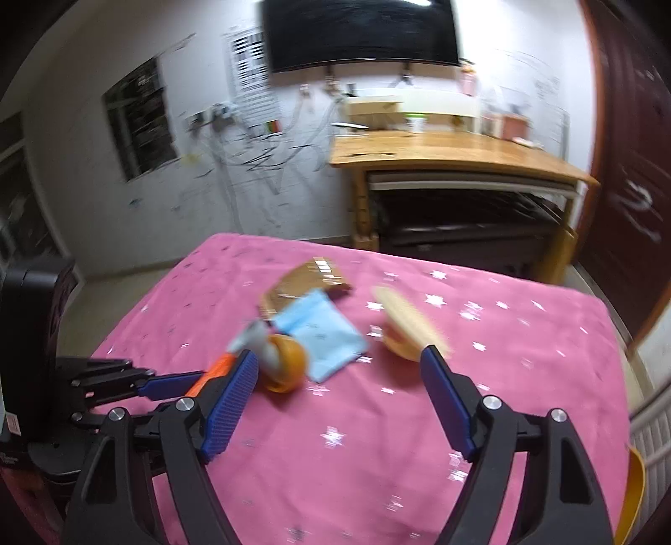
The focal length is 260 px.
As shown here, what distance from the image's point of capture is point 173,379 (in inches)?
5.96

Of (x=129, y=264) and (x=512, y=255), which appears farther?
(x=129, y=264)

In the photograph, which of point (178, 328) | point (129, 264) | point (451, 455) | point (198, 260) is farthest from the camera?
point (129, 264)

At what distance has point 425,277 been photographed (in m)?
0.25

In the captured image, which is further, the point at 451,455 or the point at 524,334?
the point at 524,334

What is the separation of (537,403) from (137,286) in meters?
2.40

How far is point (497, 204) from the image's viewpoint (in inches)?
37.34

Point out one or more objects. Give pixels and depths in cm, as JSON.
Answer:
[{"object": "tabletop", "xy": [378, 461], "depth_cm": 13.2}]

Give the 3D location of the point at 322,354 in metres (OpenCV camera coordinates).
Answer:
(-0.011, 0.052, 0.191)

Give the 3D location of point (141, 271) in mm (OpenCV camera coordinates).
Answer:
(-1781, -132, 1844)

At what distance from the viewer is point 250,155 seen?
4.184 ft

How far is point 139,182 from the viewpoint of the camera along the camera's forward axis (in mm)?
1342

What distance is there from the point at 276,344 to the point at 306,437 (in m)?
0.07

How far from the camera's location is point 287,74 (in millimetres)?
972

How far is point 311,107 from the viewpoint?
43.31 inches

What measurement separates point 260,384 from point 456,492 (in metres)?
0.16

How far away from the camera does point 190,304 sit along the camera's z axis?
26.9 centimetres

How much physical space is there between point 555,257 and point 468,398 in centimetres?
130.0
